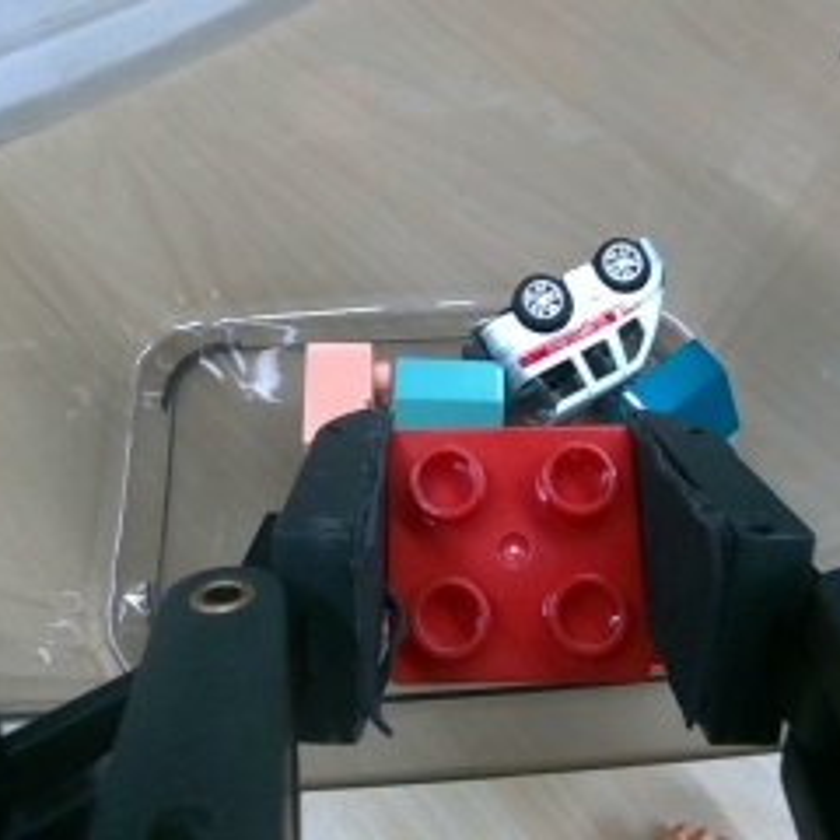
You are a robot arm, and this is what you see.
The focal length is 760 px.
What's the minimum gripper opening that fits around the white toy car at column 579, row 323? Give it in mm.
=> 38
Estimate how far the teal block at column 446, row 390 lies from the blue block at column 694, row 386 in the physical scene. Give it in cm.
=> 7.3
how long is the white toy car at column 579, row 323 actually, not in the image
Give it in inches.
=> 2.2
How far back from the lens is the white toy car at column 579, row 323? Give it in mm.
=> 219
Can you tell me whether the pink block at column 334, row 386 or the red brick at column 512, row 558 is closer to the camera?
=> red brick
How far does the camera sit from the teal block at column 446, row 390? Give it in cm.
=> 21.7
